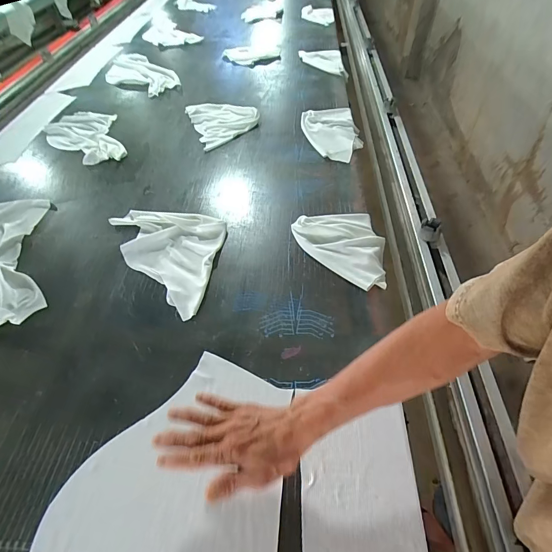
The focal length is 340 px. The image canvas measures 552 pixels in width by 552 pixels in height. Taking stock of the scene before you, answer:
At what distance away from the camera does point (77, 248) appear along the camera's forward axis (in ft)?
2.356

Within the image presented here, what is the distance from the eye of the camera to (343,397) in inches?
14.82

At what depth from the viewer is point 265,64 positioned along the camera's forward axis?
4.169 feet

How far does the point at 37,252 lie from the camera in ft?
2.371

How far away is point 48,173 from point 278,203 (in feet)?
2.170

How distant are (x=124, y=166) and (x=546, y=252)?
0.910 m

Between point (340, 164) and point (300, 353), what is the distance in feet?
1.729

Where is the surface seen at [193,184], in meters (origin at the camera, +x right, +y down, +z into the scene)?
(-0.198, -0.219, 0.828)

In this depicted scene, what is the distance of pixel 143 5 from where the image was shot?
178.8 centimetres

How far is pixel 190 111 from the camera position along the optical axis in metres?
1.036

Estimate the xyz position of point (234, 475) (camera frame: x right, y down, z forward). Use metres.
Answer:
(-0.044, 0.211, 0.364)

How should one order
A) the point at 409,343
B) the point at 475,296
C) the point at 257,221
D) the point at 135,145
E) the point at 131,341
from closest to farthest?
the point at 475,296, the point at 409,343, the point at 131,341, the point at 257,221, the point at 135,145

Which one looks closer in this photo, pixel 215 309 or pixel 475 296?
pixel 475 296

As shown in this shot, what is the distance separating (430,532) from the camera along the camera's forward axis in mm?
916

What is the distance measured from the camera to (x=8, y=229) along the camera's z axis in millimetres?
757

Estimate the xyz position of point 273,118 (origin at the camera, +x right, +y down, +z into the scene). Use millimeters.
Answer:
(-8, -445, 970)

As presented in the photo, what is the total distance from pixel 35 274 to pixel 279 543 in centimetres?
63.8

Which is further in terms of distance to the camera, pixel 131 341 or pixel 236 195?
pixel 236 195

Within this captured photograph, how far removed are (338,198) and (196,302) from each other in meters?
0.394

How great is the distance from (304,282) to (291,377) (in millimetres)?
175

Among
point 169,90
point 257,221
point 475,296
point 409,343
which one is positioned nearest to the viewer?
point 475,296

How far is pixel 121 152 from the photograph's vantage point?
36.17 inches

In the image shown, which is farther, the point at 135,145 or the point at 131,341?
the point at 135,145
